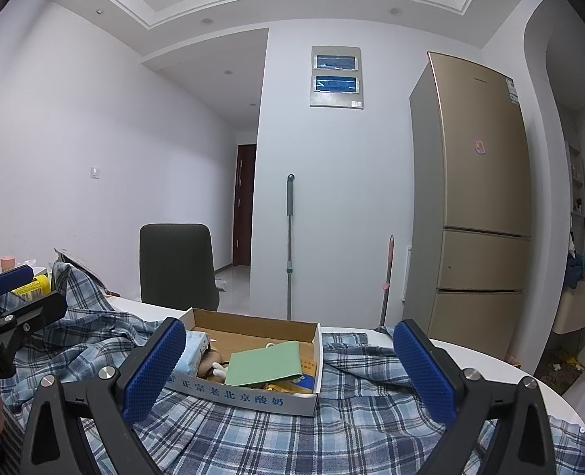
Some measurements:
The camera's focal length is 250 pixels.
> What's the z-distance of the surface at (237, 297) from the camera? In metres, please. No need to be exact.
Around 2.85 metres.
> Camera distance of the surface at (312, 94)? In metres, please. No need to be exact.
Its depth is about 1.37 metres.
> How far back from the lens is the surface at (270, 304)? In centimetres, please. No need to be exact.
150 centimetres from the camera.
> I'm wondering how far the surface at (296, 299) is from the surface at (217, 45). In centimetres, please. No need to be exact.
Just about 216 centimetres.
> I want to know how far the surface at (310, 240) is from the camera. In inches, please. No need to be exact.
Roughly 57 inches from the viewpoint.
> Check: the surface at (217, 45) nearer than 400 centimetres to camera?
yes
